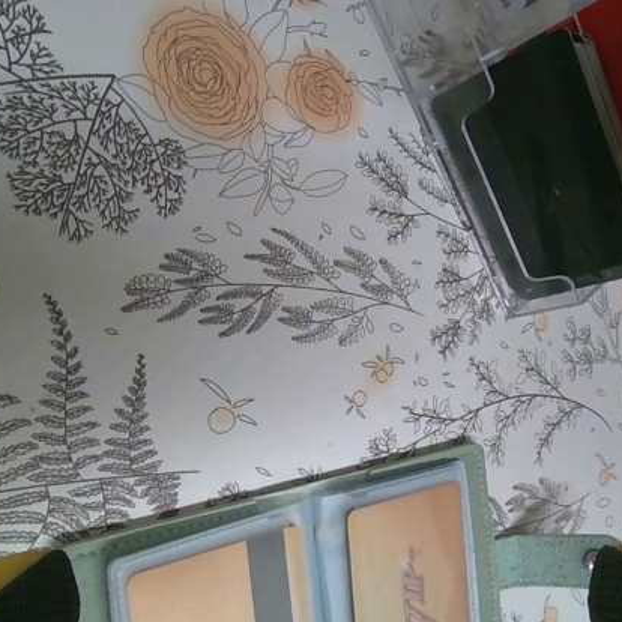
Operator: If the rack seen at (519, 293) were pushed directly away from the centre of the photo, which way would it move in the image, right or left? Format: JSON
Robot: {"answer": "right"}
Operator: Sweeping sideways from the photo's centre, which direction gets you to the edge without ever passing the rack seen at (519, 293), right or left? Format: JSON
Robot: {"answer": "left"}
